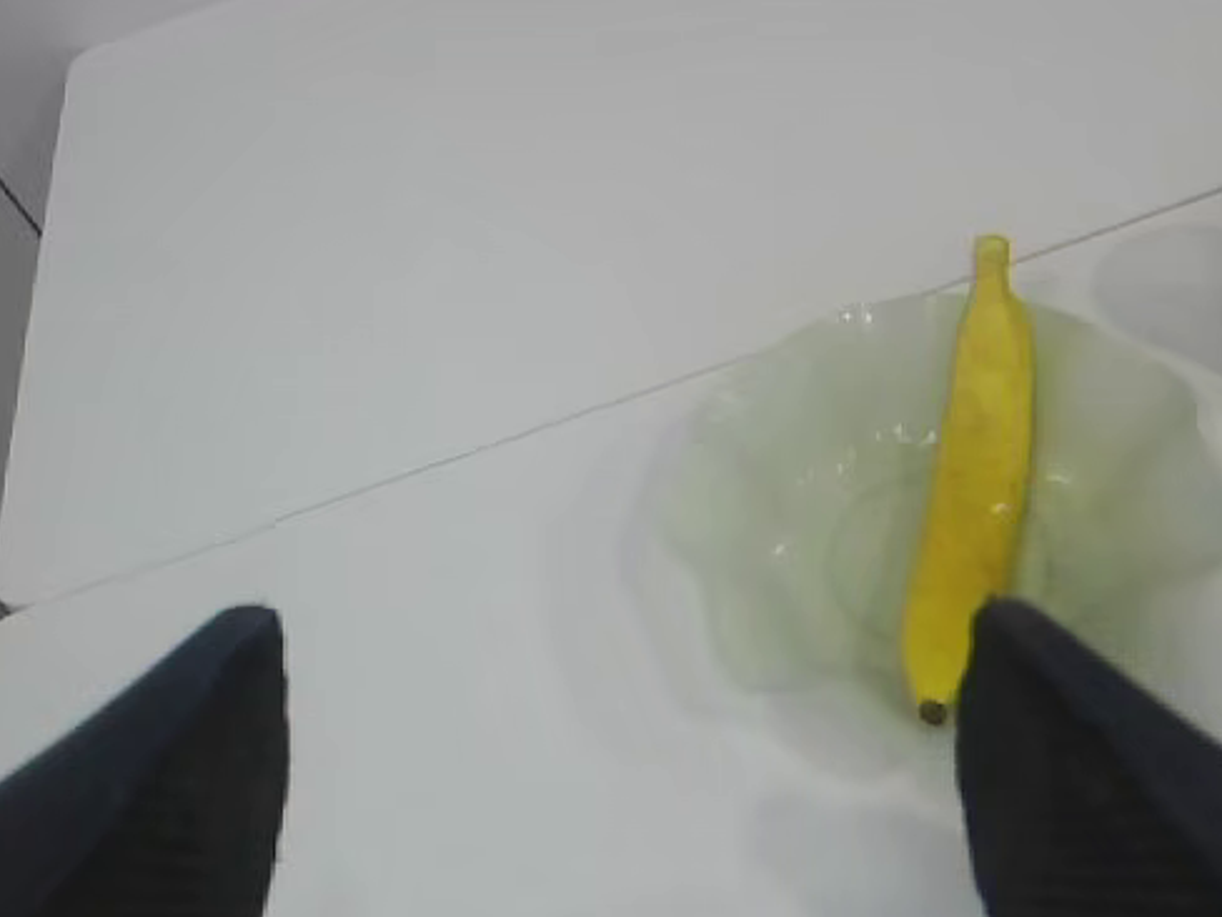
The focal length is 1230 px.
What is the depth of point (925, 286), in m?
0.65
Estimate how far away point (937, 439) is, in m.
0.56
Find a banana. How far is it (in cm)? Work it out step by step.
Pixel: (972, 474)
Endpoints: (932, 473), (1028, 492)
Span in the image = sqrt((1028 - 932)^2 + (492 - 473)^2) = 98 px
True span: about 3.9 cm
Distance = focal length * true span / span in the image = 1230 * 3.9 / 98 = 48.9 cm
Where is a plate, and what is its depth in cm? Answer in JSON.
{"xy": [795, 537], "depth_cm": 55.3}
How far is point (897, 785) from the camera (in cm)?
47.5
